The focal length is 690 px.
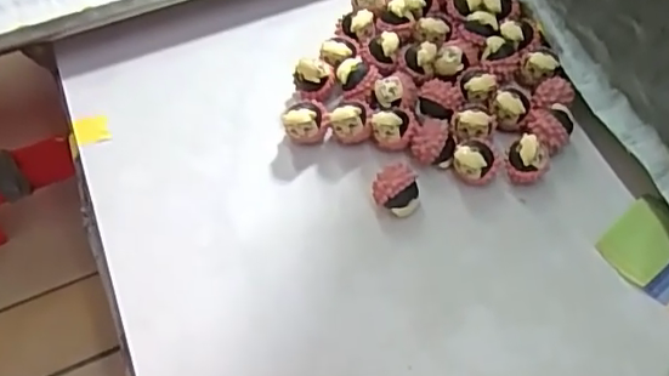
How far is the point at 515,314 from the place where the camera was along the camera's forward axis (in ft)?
0.868

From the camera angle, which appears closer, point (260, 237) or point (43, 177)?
point (260, 237)

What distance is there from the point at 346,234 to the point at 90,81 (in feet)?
0.529

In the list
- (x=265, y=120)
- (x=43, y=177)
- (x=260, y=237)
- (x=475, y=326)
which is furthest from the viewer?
(x=43, y=177)

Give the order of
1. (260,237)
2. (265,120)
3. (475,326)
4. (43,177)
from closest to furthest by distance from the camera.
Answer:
(475,326)
(260,237)
(265,120)
(43,177)

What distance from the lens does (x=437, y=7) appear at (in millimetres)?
357

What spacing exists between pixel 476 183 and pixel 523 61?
71 mm

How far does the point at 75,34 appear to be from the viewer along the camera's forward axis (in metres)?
0.369

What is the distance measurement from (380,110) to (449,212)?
0.192 ft

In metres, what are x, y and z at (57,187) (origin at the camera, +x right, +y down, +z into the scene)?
(-0.502, -0.001, 1.309)

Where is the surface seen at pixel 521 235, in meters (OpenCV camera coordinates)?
(0.079, 0.020, 0.285)

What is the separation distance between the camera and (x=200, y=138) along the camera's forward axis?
33.7cm

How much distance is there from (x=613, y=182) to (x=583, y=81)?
0.162 ft

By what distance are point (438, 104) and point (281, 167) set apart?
78mm

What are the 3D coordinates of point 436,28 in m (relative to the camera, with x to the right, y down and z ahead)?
(0.051, -0.080, 0.340)

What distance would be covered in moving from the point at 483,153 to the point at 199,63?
0.162 metres

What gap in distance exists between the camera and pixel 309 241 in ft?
0.963

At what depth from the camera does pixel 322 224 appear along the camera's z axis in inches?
11.70

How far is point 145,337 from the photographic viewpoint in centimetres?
27.9

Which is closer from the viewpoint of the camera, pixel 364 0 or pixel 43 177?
pixel 364 0

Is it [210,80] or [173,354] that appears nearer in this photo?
[173,354]

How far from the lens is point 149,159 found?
1.096 ft

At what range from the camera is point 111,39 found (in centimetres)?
37.4
